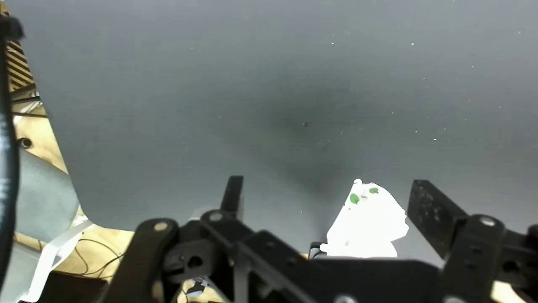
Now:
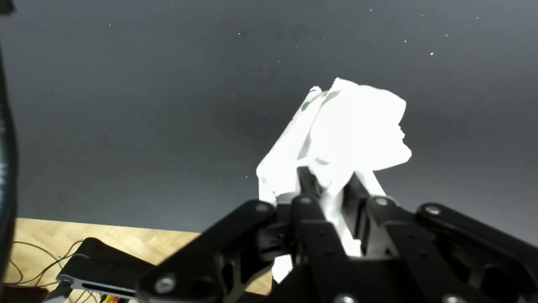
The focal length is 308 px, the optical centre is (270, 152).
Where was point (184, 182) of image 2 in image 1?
[256, 212]
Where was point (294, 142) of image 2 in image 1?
[349, 223]
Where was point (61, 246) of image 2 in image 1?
[122, 245]
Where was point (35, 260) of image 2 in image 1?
[100, 255]
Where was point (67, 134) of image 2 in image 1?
[180, 179]
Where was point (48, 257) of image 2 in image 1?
[110, 253]
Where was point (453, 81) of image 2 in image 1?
[451, 155]
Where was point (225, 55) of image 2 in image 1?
[293, 135]
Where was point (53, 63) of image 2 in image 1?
[179, 136]
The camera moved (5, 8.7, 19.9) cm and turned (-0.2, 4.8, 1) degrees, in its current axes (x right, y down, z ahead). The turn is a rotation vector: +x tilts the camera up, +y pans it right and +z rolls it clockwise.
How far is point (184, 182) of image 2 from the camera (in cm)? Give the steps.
Same point in image 1: (256, 212)
Lens distortion: small
Corrected for the turn = (256, 212) rotated by (0.2, -4.8, -1) degrees = (231, 212)
Disparity in x = 231 - 184 = 47 px
Pixels from centre = 231 - 270 = -39 px
Depth = (focal length * move right - pixels from centre * move ahead) / disparity = (308 * 5 - (-39) * 19.9) / 47 = (1540 - (-776.1)) / 47 = 2316.1 / 47 = 49.3 cm
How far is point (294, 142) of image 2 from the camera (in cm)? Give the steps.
Same point in image 1: (349, 223)
Lens distortion: small
Corrected for the turn = (349, 223) rotated by (0.2, -4.8, -1) degrees = (323, 219)
Disparity in y = 219 - 142 = 77 px
Pixels from centre = 219 - 152 = 67 px
Depth = (focal length * move down - pixels from centre * move ahead) / disparity = (308 * 8.7 - 67 * 19.9) / 77 = (2679.6 - 1333.3) / 77 = 1346.3 / 77 = 17.5 cm
